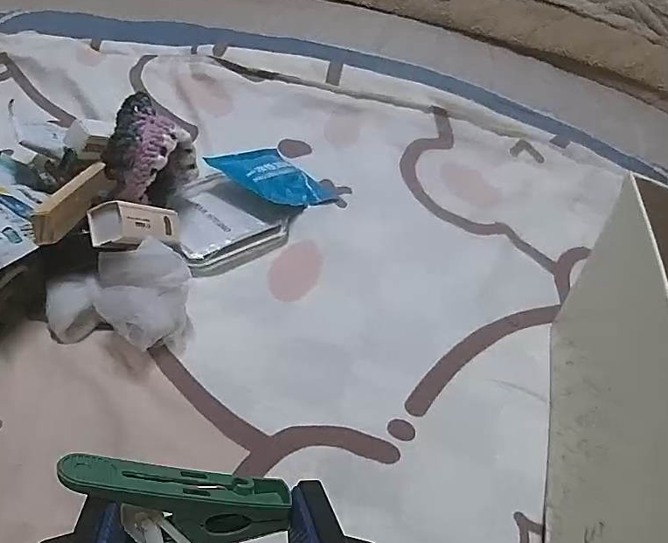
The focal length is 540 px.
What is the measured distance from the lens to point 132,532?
0.101 meters

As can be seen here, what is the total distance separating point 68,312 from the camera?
0.804 feet

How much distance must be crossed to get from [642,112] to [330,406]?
642 mm

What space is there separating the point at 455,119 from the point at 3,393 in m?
0.371

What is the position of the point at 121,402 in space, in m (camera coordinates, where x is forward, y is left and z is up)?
(0.228, 0.096, -0.059)

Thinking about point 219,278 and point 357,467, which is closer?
point 357,467

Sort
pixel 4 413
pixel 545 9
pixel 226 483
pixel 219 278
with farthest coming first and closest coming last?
pixel 545 9 → pixel 219 278 → pixel 4 413 → pixel 226 483

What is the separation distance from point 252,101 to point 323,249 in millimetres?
166

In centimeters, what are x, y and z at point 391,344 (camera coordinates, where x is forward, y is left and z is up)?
(28.0, -3.0, -3.7)

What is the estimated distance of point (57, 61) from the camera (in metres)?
0.427

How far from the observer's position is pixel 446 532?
21.3cm

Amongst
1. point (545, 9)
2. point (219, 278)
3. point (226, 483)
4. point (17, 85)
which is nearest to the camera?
point (226, 483)

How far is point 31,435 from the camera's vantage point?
20.8 centimetres

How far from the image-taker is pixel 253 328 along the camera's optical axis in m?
0.273

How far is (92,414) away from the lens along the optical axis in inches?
8.71

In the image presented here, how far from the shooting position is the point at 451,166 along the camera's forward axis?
0.397 metres

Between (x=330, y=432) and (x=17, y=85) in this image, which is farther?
(x=17, y=85)

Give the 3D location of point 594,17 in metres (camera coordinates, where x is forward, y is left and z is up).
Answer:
(0.655, -0.386, 0.369)

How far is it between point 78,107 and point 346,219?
0.248m

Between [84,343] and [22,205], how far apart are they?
9.0 centimetres

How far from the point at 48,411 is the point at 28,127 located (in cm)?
18.9

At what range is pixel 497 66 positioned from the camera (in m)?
0.627

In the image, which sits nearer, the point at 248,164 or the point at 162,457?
the point at 162,457
